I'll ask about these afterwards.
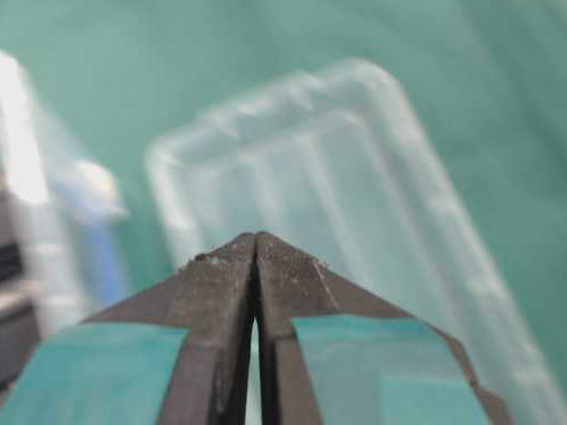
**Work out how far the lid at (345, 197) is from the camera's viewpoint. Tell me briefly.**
20.5 inches, roughly.

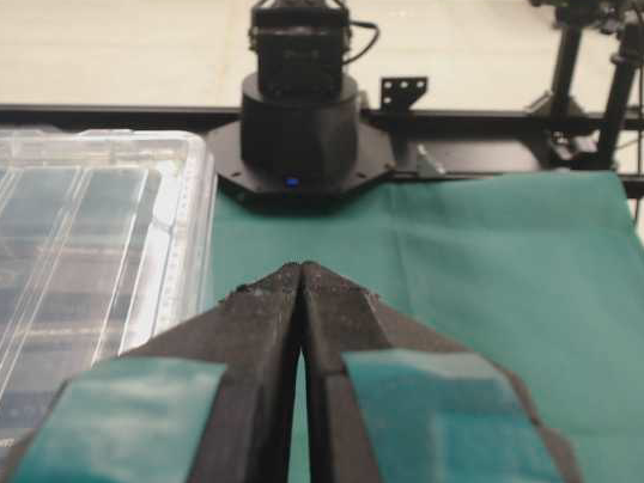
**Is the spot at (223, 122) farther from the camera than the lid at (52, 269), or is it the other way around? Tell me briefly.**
Looks like the spot at (223, 122).

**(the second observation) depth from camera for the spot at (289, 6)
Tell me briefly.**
Roughly 26.8 inches.

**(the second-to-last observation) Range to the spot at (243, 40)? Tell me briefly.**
Depth: 23.4 inches.

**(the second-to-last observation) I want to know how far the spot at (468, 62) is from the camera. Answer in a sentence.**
The spot at (468, 62) sits about 21.8 inches away.

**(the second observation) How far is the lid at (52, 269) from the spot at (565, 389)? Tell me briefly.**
Around 14.4 inches.

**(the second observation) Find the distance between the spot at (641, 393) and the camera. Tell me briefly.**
Approximately 21.9 inches.

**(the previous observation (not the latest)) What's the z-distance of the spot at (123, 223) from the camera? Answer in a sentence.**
I'd estimate 21.4 inches.

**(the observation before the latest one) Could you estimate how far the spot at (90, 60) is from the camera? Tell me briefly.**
Close to 24.1 inches.

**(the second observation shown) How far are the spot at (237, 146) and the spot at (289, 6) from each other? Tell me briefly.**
Roughly 6.9 inches.

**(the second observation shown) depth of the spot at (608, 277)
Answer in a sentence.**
I'd say 27.0 inches.

